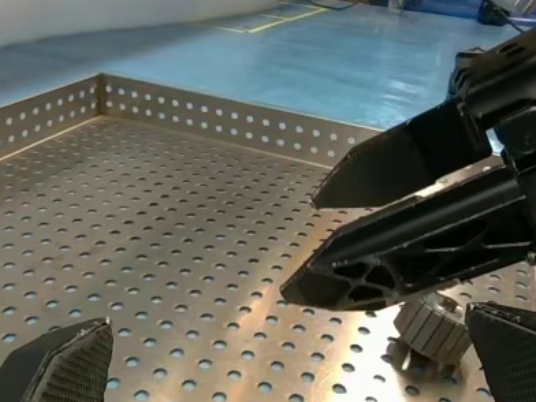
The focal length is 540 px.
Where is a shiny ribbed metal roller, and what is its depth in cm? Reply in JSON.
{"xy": [431, 326], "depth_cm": 24.2}
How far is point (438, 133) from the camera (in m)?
0.204
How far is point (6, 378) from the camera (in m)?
0.075
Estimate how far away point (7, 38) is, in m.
0.655
